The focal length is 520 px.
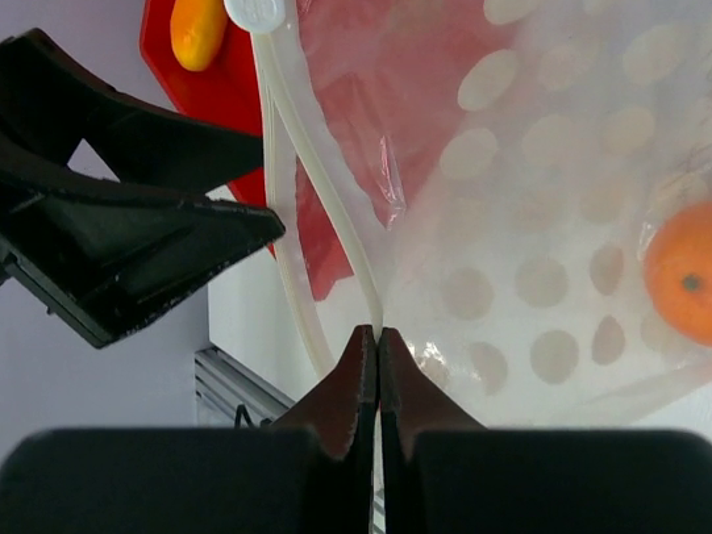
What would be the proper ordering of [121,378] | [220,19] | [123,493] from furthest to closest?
[121,378], [220,19], [123,493]

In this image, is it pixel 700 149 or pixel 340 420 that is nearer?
pixel 340 420

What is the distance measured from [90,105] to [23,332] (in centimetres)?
54.3

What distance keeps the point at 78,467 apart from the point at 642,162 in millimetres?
321

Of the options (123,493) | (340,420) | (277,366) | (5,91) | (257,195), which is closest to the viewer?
(123,493)

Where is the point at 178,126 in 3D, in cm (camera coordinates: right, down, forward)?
(-8.9, -7.0, 26.3)

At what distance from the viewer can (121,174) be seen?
0.894ft

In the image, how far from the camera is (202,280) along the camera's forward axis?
0.22 m

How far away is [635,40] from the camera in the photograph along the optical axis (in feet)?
0.90

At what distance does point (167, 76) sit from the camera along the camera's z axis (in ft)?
2.04

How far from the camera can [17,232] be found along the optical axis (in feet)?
0.60

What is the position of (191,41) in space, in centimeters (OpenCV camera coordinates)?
(-18.9, -26.0, 60.1)

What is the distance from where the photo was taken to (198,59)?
61.7cm

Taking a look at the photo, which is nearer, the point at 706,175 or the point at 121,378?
the point at 706,175

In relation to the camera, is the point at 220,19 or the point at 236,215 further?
the point at 220,19

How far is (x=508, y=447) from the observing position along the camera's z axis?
0.108 ft

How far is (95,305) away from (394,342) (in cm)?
13.5

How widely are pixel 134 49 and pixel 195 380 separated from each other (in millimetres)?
512

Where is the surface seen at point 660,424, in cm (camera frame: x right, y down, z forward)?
(19.6, 10.2, 31.9)

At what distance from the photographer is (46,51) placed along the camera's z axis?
0.24m

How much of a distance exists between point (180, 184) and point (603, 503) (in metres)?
0.28

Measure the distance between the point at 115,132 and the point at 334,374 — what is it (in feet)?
0.69

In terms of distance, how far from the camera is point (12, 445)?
27.81 inches
